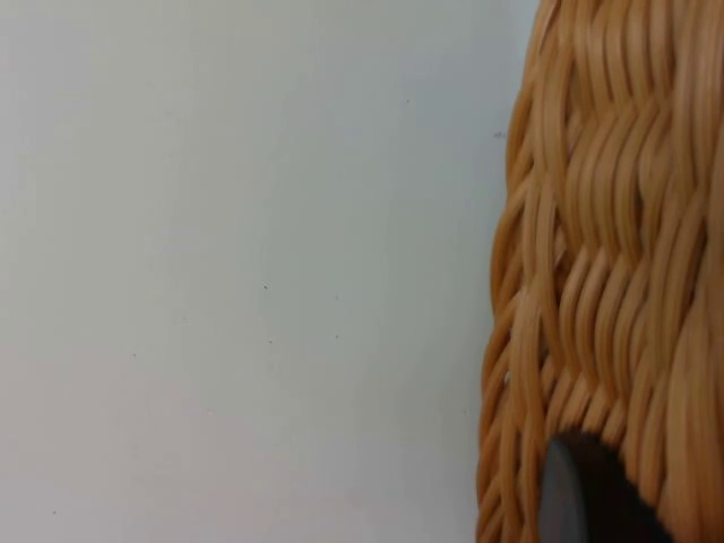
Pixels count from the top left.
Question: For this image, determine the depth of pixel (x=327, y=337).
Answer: about 10.9 inches

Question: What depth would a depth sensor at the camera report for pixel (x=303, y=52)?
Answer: about 10.1 inches

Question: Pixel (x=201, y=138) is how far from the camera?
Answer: about 9.6 inches

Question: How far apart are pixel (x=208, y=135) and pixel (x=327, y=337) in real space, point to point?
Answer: about 3.5 inches

